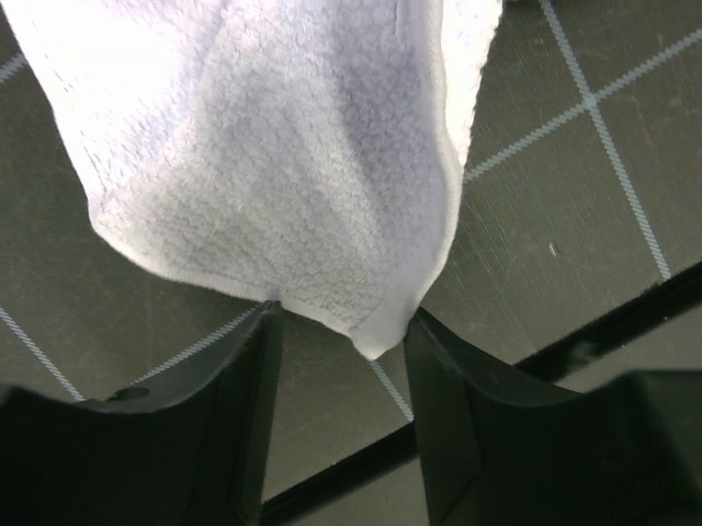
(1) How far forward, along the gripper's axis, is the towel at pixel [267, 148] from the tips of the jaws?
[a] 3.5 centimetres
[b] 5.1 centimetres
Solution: a
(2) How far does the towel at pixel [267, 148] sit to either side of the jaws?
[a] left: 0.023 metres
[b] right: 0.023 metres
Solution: a
